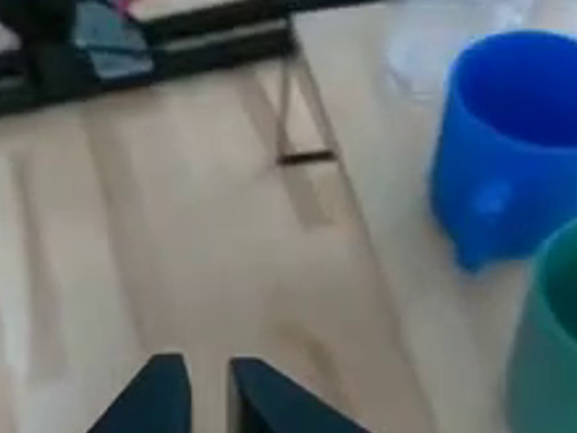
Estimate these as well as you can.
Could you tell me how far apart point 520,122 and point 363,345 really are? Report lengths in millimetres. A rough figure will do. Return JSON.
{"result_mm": 208}
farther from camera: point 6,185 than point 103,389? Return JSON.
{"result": true}
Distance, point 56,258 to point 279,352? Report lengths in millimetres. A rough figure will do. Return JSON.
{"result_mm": 190}
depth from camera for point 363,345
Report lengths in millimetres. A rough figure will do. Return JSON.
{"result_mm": 615}
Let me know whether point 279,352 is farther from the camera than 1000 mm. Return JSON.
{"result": false}
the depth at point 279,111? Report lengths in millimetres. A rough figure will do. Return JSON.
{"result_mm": 767}
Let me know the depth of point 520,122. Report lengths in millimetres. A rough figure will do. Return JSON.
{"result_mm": 477}
